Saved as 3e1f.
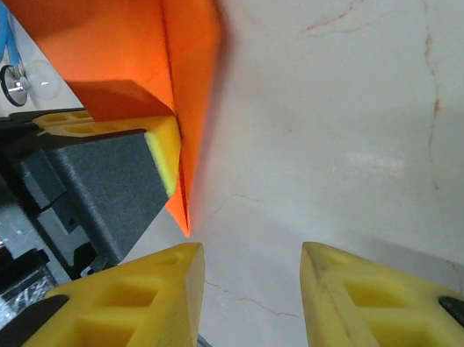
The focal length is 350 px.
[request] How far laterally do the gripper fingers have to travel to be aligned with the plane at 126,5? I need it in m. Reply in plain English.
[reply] Looks like 0.049 metres to the left.
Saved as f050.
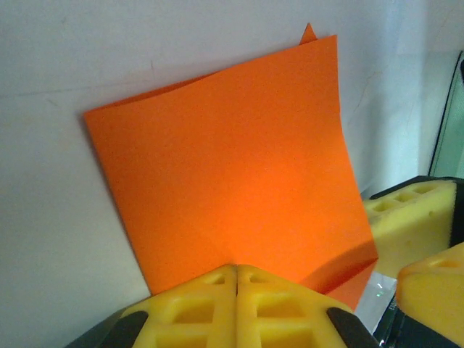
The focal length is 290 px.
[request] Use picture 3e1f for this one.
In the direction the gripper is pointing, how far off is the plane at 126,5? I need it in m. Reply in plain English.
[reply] Roughly 0.072 metres.
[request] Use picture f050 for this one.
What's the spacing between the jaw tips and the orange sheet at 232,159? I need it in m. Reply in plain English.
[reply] The orange sheet at 232,159 is 0.041 metres away.
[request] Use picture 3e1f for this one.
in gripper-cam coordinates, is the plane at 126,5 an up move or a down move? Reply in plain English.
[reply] Head up to aim at the plane at 126,5.
